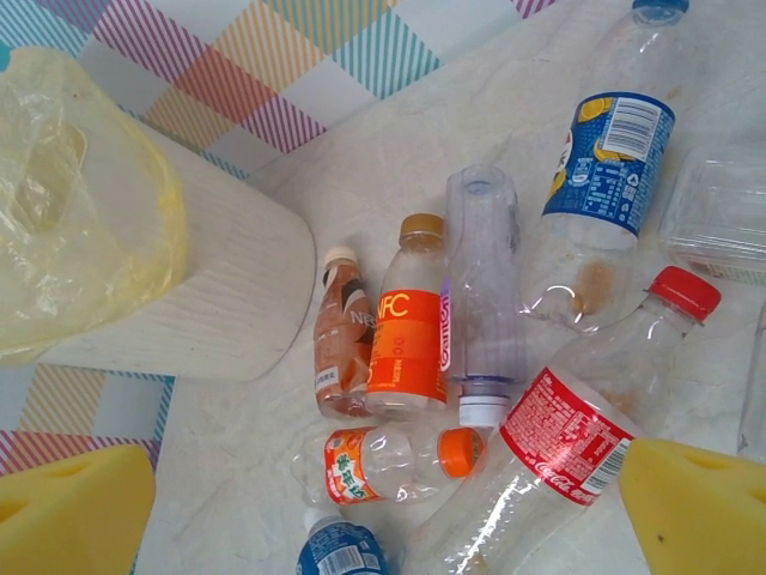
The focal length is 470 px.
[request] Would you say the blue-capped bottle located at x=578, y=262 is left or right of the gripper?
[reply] Right.
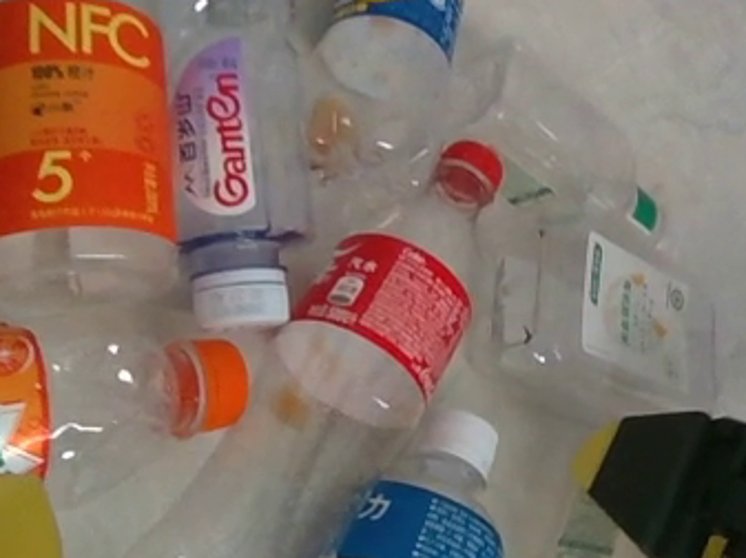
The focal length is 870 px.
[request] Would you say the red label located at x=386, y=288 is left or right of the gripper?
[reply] Left.
